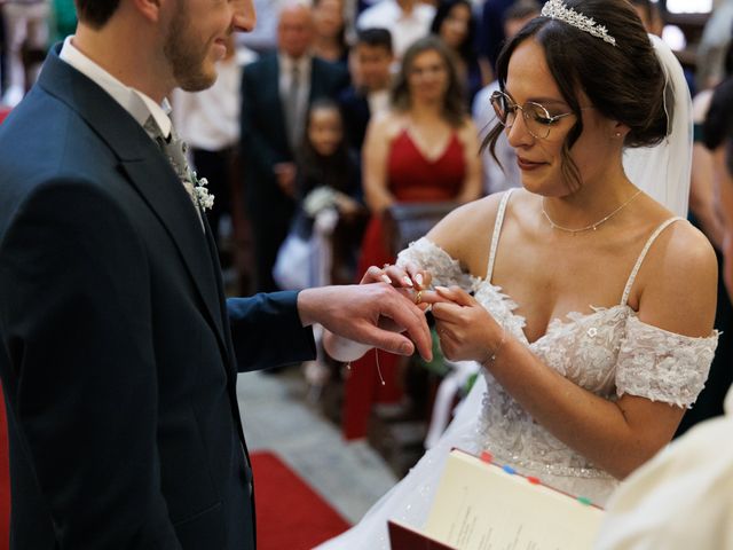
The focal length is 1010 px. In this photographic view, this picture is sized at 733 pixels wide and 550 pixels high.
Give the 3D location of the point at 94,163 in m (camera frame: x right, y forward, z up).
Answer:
(-0.40, 1.47, 0.16)

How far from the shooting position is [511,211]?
94.4 inches

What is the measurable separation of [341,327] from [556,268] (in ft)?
1.76

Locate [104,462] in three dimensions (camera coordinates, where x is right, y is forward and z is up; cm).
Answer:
(-38, 145, -27)

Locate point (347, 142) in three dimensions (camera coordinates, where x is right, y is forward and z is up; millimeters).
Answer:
(-108, 5777, 759)

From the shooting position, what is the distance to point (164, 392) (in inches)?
62.0

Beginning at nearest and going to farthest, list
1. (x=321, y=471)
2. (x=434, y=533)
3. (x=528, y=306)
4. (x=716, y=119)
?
(x=716, y=119) → (x=434, y=533) → (x=528, y=306) → (x=321, y=471)

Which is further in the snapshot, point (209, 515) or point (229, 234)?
point (229, 234)

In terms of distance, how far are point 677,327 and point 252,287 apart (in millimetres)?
4753

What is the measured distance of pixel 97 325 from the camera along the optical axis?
141cm

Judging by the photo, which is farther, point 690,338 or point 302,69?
point 302,69

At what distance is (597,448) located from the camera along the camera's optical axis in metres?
2.12

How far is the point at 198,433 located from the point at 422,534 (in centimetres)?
40

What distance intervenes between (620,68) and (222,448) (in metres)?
1.12

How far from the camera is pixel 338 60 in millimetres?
7129

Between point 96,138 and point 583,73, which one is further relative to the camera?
point 583,73

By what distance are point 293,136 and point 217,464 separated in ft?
15.7

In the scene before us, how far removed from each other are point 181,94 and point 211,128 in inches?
12.1

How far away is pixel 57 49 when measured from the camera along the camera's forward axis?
1658 millimetres

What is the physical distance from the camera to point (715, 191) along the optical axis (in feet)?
4.20

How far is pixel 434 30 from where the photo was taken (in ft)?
23.1

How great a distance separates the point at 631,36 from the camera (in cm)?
210

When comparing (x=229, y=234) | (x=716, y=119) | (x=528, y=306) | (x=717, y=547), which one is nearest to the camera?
(x=717, y=547)
